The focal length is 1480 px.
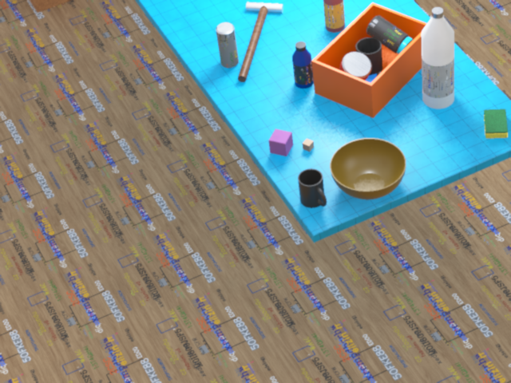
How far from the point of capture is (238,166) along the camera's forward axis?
17.408ft

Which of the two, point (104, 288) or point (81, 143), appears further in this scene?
point (81, 143)

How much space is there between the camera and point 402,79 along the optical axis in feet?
13.606

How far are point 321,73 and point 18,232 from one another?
1.547 m

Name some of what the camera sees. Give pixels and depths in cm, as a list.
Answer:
- hammer [256, 33]: 436.1 cm
- jar [388, 34]: 416.4 cm

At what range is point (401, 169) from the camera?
12.735 feet

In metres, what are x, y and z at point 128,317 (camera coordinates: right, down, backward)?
(-0.416, 0.416, -4.854)

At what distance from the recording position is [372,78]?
4.168m

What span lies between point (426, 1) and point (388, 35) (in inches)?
69.06

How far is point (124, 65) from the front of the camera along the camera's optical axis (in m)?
5.762

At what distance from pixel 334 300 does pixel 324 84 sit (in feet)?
3.120

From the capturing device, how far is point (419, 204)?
5087mm

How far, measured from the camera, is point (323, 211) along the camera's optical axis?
386.0 cm

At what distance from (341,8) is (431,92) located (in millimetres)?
436

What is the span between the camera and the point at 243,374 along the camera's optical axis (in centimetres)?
464.4

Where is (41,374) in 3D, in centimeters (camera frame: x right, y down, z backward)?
(-68.5, 58.6, -472.3)

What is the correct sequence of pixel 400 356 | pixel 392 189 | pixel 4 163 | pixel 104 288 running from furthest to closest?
pixel 4 163 > pixel 104 288 > pixel 400 356 > pixel 392 189

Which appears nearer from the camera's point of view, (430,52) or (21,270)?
(430,52)
